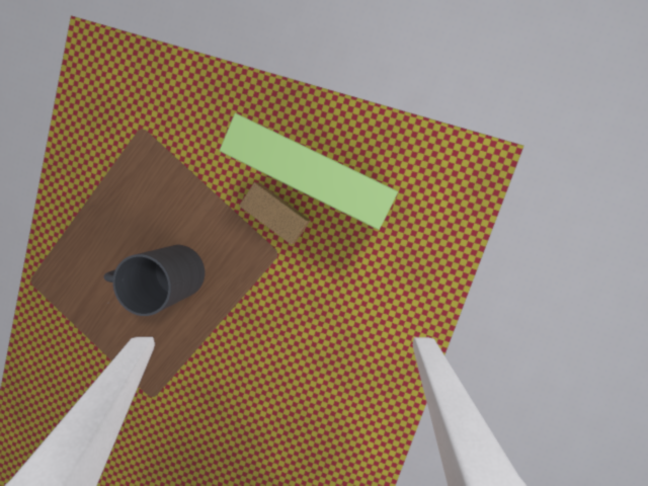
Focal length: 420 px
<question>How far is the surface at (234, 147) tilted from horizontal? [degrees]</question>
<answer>Approx. 0°.</answer>
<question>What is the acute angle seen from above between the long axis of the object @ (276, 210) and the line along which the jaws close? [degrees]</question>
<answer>Approx. 35°.</answer>
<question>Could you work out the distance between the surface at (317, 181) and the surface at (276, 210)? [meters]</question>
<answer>Approx. 0.241 m.</answer>
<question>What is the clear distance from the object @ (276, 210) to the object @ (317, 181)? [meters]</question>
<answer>Approx. 0.043 m.</answer>
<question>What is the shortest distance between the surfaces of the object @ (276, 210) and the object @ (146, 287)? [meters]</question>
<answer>Approx. 0.105 m.</answer>
